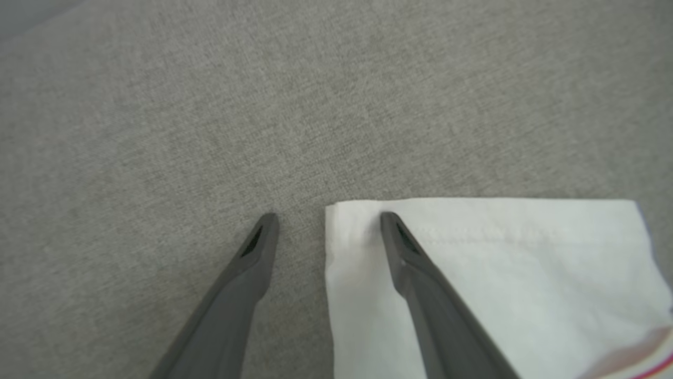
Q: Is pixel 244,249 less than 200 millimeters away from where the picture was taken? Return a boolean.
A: True
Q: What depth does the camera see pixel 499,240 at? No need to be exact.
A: Roughly 98 millimeters.
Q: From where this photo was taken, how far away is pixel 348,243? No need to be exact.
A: It's about 99 millimeters away.
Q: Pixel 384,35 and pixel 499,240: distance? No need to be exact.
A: approx 94 millimeters
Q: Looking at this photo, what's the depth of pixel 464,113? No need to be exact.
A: It's 106 millimeters away.
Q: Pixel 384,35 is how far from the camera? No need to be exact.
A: 104 millimeters or so.
